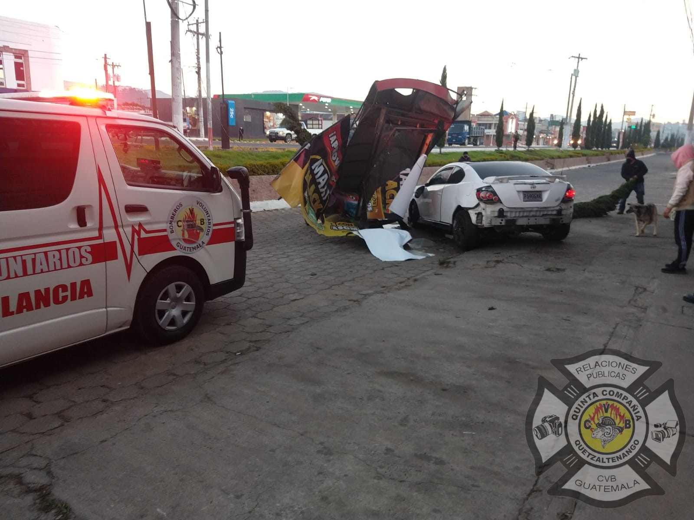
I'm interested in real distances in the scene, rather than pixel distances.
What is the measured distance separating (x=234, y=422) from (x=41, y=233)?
74.6 inches

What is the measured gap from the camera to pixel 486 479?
2936 mm

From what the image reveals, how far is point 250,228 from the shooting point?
561cm

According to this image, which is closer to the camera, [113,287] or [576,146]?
[113,287]

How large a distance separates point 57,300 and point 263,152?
15292 millimetres

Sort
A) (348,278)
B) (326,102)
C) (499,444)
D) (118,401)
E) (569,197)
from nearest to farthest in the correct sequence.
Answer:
1. (499,444)
2. (118,401)
3. (348,278)
4. (569,197)
5. (326,102)

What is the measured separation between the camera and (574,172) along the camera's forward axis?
34.6 metres

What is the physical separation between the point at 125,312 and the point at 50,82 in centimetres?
3855

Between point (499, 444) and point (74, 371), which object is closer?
point (499, 444)

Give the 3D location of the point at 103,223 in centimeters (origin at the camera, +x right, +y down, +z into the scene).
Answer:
(-189, -28, 415)

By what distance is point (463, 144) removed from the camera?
211 feet

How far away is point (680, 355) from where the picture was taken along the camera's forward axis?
4.61m

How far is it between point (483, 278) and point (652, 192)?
1729 centimetres

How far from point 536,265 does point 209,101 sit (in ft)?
77.6

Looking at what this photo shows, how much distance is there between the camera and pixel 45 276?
3.79 meters

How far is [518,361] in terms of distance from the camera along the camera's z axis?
4504 millimetres

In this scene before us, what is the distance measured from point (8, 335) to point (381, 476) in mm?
2666

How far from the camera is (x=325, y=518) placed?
2629 millimetres

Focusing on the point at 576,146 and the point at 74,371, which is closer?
the point at 74,371

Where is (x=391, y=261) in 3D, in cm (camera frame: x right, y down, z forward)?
(71, 2, 869)

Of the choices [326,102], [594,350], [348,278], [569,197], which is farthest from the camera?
[326,102]

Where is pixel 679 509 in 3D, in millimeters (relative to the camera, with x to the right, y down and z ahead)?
(1654, 1244, 2666)

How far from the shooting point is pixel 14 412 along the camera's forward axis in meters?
3.67
